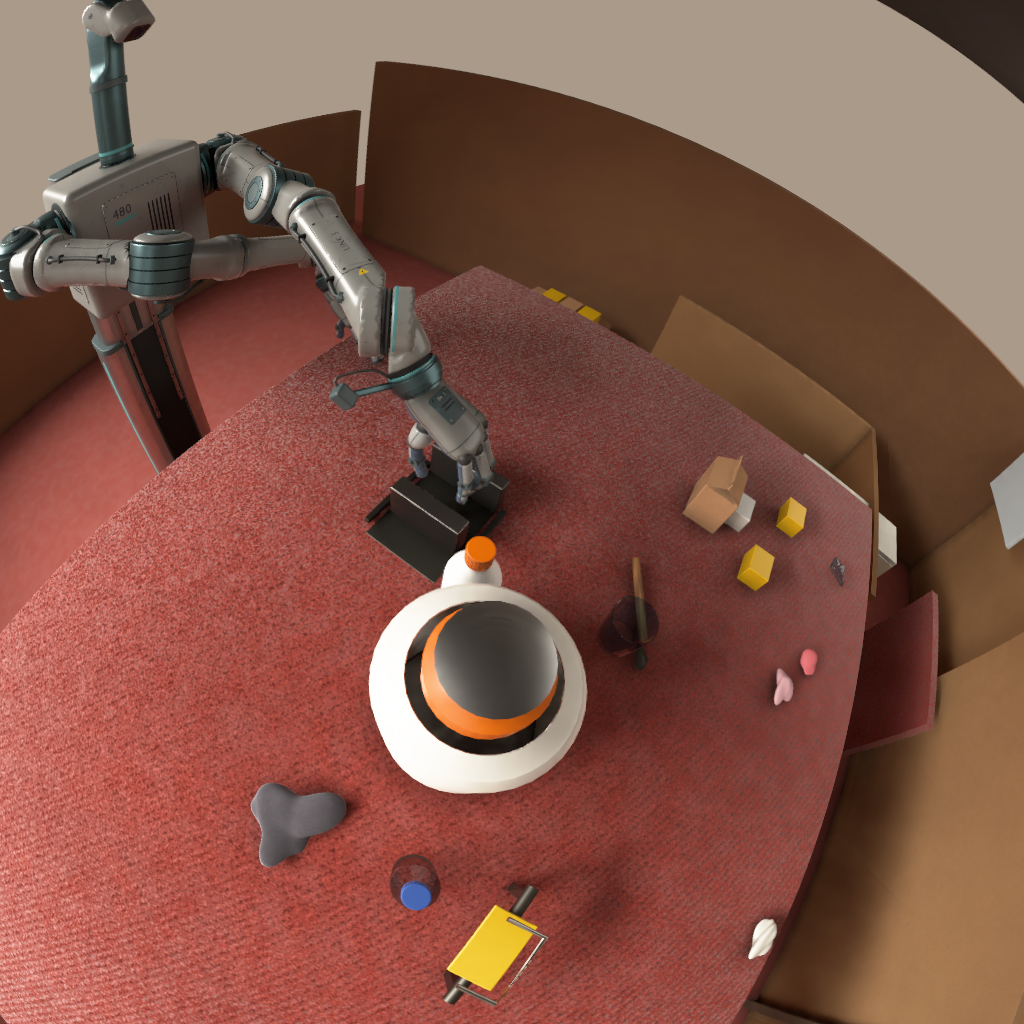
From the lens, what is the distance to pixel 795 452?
1.025 metres

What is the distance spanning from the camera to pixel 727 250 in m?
1.646

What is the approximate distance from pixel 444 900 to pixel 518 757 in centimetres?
27.7

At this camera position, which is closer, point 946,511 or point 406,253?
point 946,511

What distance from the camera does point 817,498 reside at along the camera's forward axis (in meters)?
0.952

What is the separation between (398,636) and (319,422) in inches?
20.31

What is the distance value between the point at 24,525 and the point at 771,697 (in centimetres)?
235.9

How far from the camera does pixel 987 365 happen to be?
120.6cm

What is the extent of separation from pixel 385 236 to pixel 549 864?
305.5 cm

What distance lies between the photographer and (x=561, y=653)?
41.5cm

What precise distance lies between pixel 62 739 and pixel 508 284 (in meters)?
1.316

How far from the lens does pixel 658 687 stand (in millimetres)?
639

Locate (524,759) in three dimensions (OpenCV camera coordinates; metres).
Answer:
(0.010, 0.203, 0.360)

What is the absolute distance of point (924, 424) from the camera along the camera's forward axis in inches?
61.07

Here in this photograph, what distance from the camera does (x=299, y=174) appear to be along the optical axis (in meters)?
0.531

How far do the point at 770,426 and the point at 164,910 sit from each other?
7.560 ft

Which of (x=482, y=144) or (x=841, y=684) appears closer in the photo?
(x=841, y=684)

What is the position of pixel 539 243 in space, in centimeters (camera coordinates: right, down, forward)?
(13.4, -130.9, 209.7)

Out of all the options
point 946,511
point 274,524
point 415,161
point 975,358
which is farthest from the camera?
point 415,161

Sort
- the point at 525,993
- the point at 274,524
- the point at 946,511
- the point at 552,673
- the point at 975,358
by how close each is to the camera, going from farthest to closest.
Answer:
the point at 946,511 > the point at 975,358 > the point at 274,524 > the point at 525,993 > the point at 552,673

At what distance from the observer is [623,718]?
0.604m

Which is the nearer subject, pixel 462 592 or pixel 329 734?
pixel 462 592

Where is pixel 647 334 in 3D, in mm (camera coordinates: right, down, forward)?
(648, -848, 2134)
